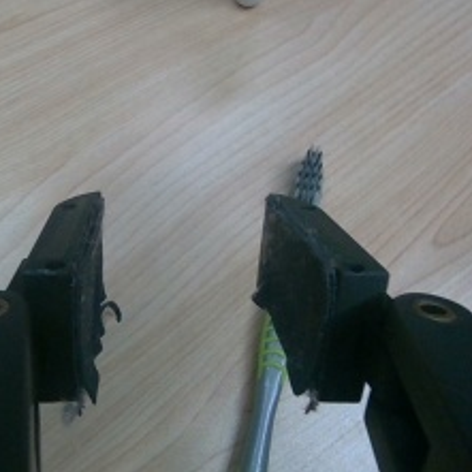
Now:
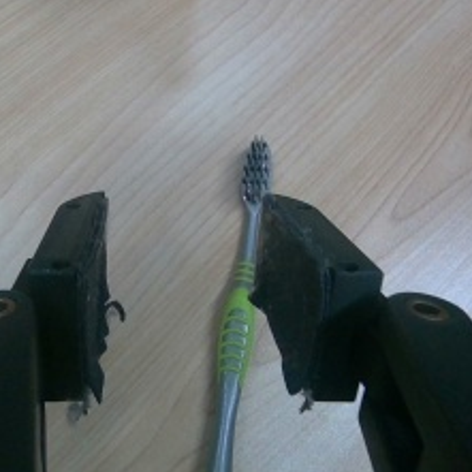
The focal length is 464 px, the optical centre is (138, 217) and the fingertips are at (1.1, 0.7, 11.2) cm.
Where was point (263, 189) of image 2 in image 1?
[316, 195]
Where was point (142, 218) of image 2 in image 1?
[190, 212]
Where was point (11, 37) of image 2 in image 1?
[79, 30]
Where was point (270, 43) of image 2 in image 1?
[324, 70]
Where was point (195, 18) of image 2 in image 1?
[254, 38]
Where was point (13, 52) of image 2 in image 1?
[79, 43]
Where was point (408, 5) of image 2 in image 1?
[454, 55]
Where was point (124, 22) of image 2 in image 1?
[188, 32]
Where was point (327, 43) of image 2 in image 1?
[378, 77]
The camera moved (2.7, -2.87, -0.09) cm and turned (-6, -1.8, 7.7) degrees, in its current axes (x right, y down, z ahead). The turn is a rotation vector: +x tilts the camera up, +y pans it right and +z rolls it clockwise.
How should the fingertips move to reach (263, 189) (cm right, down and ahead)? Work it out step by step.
Same point in image 1: (316, 195)
Lens distortion: small
Corrected for the turn = (316, 195) rotated by (6, 1.8, -7.7) degrees = (327, 120)
Parallax in y = 120 − 189 = -69 px
Pixels from centre = 120 − 217 = -97 px
Depth = (focal length × move down − pixels from centre × move ahead) ÷ parallax = (464 × (-2.87) − (-97) × (-0.09)) ÷ (-69) = (-1331.68 − 8.73) ÷ (-69) = -1340.41 ÷ (-69) = 19.4 cm
Right of the camera = (x − centre x) × depth ÷ focal length = (263 − 138) × 19.4 ÷ 464 = 5.2 cm
Down from the camera = (y − centre y) × depth ÷ focal length = (189 − 217) × 19.4 ÷ 464 = -1.2 cm
Offset = (right, down, depth) − fingertips = (5.2, -1.2, 19.4) − (1.1, 0.7, 11.2) = (4.1, -1.9, 8.2) cm
If I closed now, would that point be between the fingertips? no
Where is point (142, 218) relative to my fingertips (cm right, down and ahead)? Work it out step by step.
Same point in image 1: (190, 212)
Lens distortion: small
Corrected for the turn = (190, 212) rotated by (6, 1.8, -7.7) degrees = (201, 155)
Parallax in y = 155 − 218 = -63 px
Pixels from centre = 155 − 217 = -62 px
Depth = (focal length × move down − pixels from centre × move ahead) ÷ parallax = (464 × (-2.87) − (-62) × (-0.09)) ÷ (-63) = (-1331.68 − 5.58) ÷ (-63) = -1337.26 ÷ (-63) = 21.2 cm
Right of the camera = (x − centre x) × depth ÷ focal length = (142 − 138) × 21.2 ÷ 464 = 0.2 cm
Down from the camera = (y − centre y) × depth ÷ focal length = (218 − 217) × 21.2 ÷ 464 = 0.0 cm
Offset = (right, down, depth) − fingertips = (0.2, 0.0, 21.2) − (1.1, 0.7, 11.2) = (-0.9, -0.7, 10.0) cm
If I closed now, would that point be between the fingertips? no
